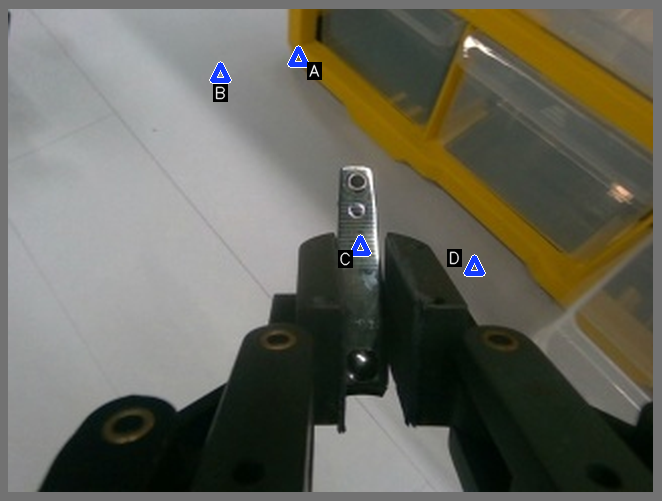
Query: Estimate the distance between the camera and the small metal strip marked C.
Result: 94 millimeters
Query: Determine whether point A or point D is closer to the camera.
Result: point D
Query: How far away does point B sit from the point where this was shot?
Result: 335 millimeters
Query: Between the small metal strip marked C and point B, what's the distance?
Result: 292 millimeters
